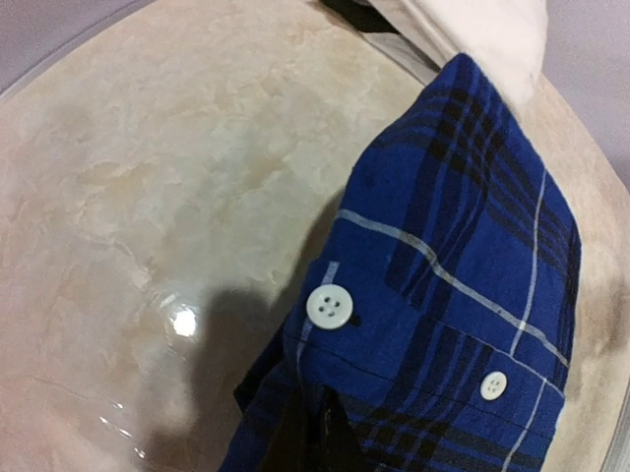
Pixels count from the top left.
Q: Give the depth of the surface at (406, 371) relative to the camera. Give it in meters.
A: 0.101 meters.
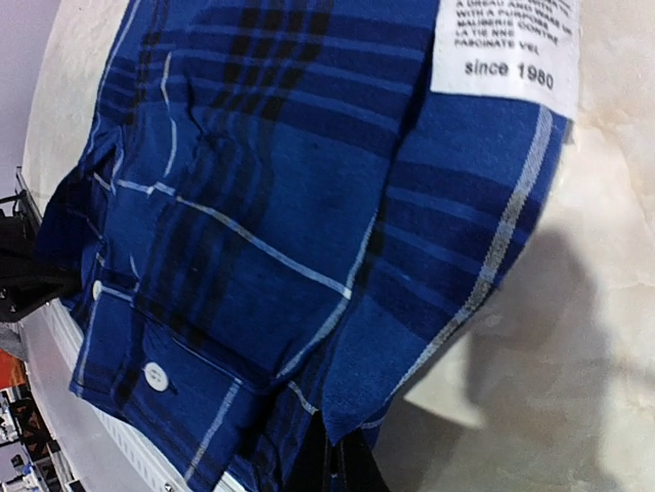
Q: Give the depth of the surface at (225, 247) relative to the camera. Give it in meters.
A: 0.112 meters.
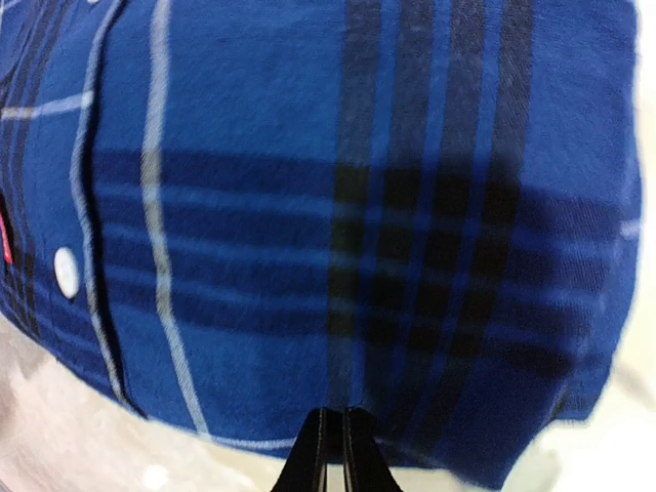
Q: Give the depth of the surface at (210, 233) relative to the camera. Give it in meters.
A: 0.066 meters.
